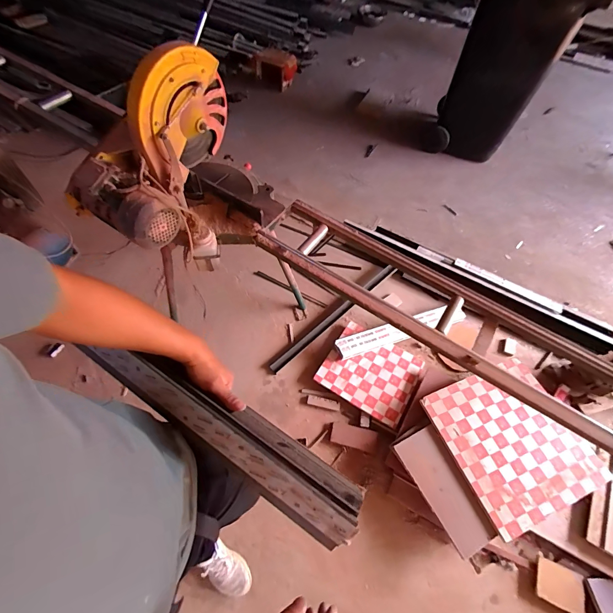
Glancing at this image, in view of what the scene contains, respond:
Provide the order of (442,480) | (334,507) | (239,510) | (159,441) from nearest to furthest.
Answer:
(334,507)
(159,441)
(239,510)
(442,480)

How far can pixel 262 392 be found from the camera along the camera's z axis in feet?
5.128

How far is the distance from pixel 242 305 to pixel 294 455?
1393 millimetres

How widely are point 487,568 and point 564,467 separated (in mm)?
492

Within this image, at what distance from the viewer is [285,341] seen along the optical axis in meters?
1.707

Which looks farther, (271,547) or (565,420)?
(271,547)

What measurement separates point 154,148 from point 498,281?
5.895ft

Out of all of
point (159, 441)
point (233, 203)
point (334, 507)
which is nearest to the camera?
point (334, 507)

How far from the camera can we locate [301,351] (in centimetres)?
163.8

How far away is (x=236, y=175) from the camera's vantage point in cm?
130.1

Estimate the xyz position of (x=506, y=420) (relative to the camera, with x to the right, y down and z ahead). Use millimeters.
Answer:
(843, 479, 1391)

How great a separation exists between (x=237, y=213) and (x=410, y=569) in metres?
1.469

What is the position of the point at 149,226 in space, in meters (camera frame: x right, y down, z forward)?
(-0.408, -0.208, 0.856)

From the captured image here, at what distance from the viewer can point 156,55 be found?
32.98 inches

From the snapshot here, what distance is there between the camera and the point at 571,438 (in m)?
1.355

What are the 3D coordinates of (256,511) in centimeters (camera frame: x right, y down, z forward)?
(-21.0, 85.3, 137.6)

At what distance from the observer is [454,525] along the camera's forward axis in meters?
1.194

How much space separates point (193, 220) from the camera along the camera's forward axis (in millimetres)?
1103

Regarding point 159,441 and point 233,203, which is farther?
point 233,203

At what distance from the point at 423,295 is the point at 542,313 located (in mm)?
639

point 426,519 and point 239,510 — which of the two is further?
point 426,519

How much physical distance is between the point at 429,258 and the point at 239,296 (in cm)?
114.3

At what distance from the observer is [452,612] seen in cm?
118.9
